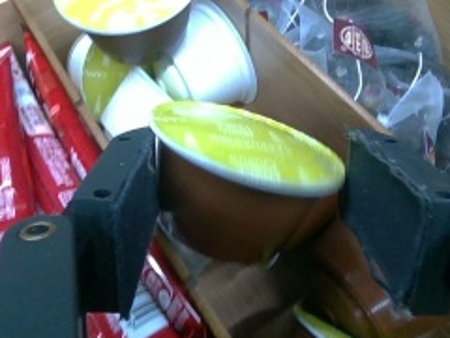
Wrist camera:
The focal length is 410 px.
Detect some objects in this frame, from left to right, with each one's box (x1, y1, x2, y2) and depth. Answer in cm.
red sachet: [11, 62, 81, 214], 12.9 cm
red sachet: [24, 32, 101, 178], 14.8 cm
tea bag: [285, 6, 332, 71], 15.5 cm
tea bag: [326, 53, 398, 116], 14.9 cm
tea bag: [381, 71, 444, 163], 13.4 cm

